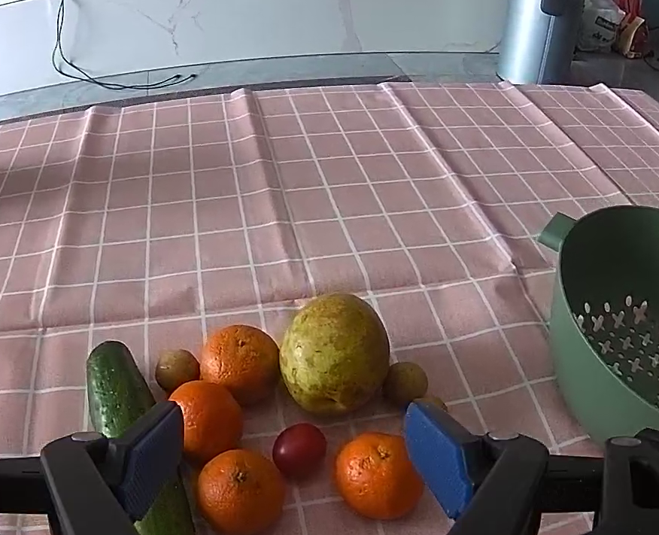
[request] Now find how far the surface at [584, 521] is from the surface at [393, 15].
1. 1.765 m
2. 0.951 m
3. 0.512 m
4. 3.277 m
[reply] 1
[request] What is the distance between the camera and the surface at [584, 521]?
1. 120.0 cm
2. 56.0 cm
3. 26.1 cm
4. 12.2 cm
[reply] 3
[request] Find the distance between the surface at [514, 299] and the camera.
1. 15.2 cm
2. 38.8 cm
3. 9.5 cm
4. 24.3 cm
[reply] 2
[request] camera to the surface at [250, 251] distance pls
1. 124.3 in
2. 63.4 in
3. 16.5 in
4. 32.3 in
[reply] 3
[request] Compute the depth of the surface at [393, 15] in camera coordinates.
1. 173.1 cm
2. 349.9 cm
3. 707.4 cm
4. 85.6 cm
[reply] 1
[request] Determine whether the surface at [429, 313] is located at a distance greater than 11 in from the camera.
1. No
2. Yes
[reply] 2
